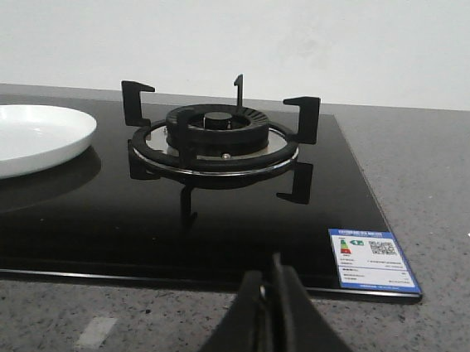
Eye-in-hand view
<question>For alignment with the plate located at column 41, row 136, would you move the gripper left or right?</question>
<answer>left</answer>
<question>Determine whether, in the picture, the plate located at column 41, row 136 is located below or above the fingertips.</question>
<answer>above</answer>
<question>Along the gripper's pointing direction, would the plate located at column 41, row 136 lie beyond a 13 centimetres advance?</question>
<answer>yes</answer>
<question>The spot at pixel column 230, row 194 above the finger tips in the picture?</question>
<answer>yes</answer>
